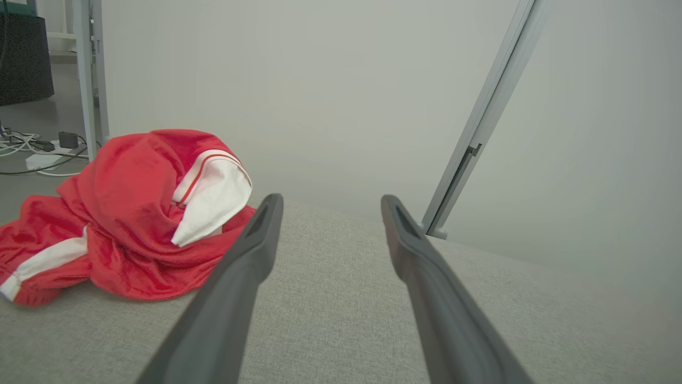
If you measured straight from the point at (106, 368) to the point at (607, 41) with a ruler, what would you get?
Close to 94.7 centimetres.
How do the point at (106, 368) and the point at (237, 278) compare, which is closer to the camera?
Going with the point at (237, 278).
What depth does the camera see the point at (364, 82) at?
Maybe 62.7 centimetres.
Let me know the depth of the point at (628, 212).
Roughly 67.5 centimetres.
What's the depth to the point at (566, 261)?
75.4 centimetres or so.
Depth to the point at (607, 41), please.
53.7 centimetres.
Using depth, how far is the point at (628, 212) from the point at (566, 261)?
It's about 20.6 centimetres.
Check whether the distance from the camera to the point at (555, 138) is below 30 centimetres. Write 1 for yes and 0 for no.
0
